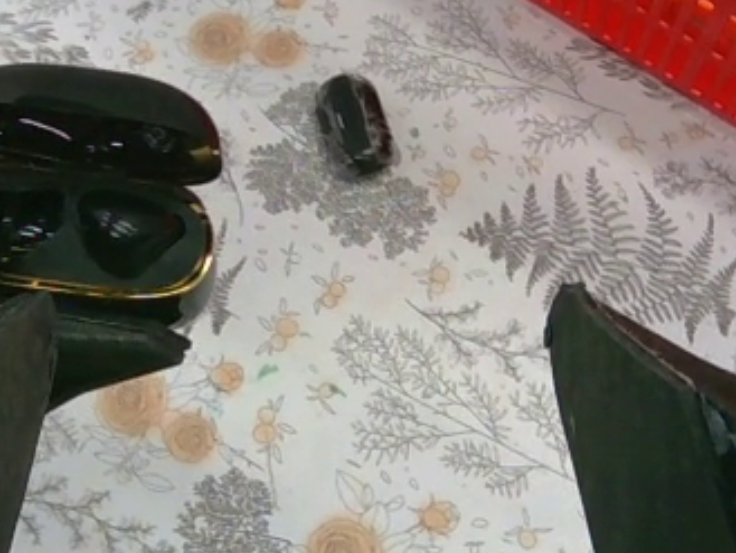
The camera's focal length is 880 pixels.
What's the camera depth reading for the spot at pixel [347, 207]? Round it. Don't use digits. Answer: Fifty-three centimetres.
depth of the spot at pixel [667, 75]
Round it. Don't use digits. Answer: Fifty-two centimetres.
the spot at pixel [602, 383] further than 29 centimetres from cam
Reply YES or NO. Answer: NO.
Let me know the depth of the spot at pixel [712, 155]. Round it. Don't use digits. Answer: Fifty-three centimetres.
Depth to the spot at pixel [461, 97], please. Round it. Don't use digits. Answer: Fifty-five centimetres.
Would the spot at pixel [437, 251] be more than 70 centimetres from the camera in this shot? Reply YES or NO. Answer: NO.
